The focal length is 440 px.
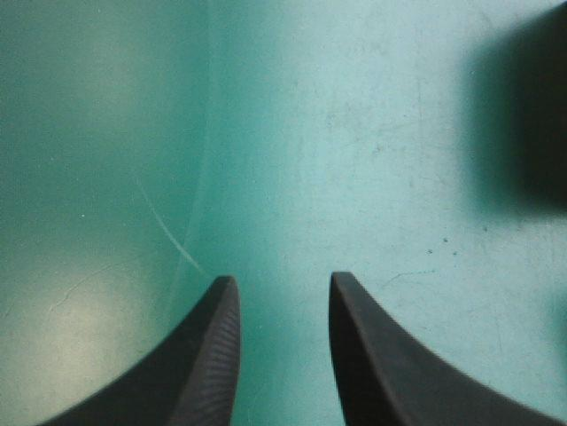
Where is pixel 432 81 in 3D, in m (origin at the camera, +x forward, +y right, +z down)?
(0.335, 0.116, -0.084)

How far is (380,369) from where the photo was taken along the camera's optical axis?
73 millimetres

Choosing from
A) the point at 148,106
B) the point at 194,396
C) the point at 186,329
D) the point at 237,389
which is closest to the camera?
the point at 194,396

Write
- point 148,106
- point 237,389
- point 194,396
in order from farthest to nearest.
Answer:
point 148,106, point 237,389, point 194,396

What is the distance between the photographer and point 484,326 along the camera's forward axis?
292 millimetres

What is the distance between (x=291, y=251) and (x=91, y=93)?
18.7 cm

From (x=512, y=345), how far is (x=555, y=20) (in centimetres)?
25.3

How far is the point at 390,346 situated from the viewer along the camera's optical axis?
80mm

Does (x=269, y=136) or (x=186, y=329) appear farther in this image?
(x=269, y=136)

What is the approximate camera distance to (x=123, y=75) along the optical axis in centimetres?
33.0

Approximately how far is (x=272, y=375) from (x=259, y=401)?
0.056ft

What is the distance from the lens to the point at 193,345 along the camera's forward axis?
3.25 inches

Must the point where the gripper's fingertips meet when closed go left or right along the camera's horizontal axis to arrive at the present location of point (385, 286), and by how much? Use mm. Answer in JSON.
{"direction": "right", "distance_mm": 70}

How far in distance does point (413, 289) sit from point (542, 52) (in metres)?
0.213

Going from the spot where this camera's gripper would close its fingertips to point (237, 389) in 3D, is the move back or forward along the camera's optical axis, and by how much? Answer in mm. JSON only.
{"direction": "forward", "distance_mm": 159}

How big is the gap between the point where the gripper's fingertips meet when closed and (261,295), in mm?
178

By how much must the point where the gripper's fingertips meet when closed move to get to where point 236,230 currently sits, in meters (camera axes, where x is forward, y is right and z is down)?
(0.184, -0.032, -0.004)

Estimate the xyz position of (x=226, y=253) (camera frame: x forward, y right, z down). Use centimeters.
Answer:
(30.0, -3.7, 4.3)

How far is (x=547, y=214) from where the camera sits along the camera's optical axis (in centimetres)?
31.2

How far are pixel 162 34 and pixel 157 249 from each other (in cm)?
16.6

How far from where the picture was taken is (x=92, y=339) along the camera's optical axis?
285 millimetres

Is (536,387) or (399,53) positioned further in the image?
(399,53)

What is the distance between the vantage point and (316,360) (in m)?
0.284

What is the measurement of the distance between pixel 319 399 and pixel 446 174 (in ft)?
0.581

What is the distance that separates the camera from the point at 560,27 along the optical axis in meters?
0.349

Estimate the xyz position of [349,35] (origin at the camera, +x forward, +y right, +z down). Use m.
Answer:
(0.343, 0.054, -0.121)

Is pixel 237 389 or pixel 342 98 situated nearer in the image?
pixel 237 389
